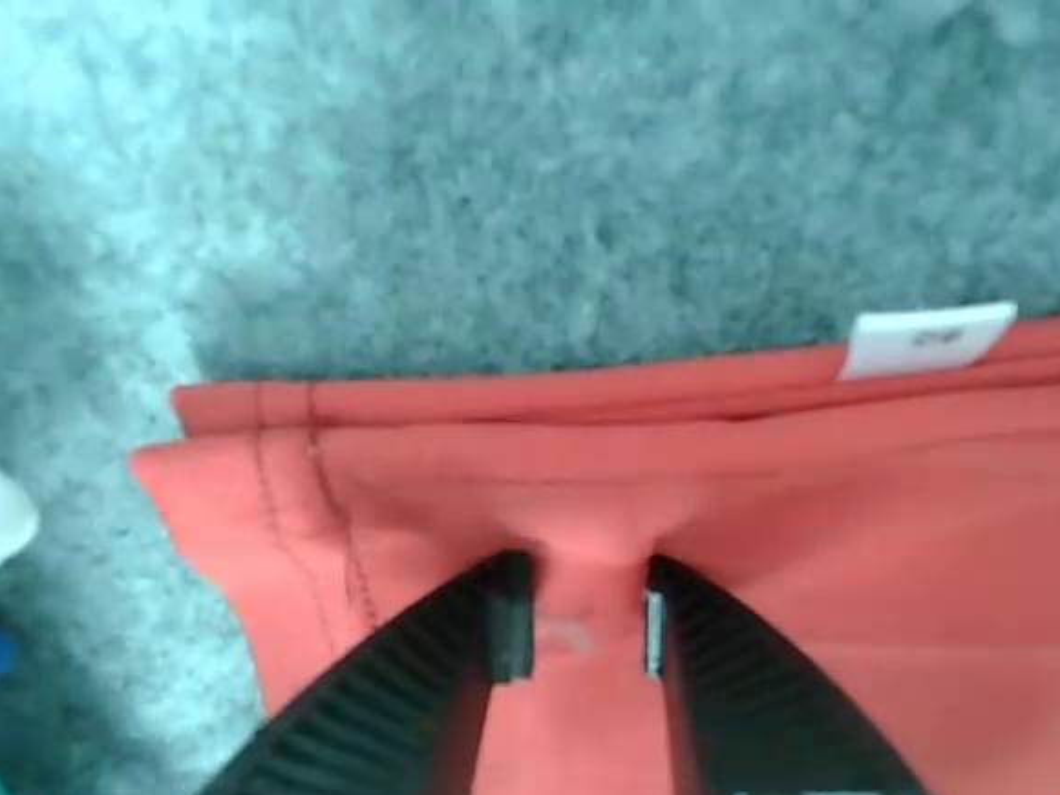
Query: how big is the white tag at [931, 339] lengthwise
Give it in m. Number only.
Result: 0.021
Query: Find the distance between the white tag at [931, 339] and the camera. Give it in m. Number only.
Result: 0.108
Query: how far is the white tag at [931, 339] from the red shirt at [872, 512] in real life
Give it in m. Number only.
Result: 0.026
